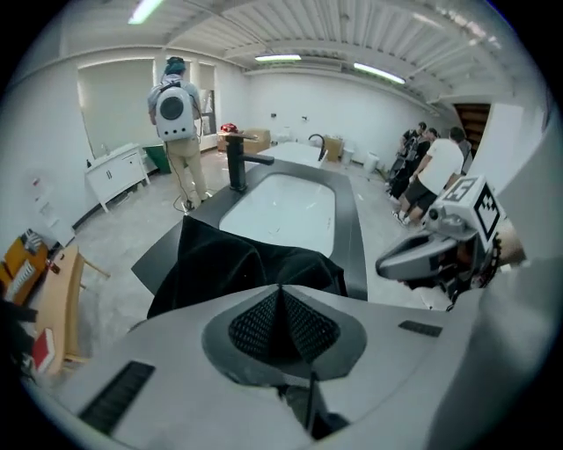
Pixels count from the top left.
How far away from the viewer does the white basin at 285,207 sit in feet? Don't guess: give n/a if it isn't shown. 1.5 ft
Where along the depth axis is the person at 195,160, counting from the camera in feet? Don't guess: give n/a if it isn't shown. 3.9 ft
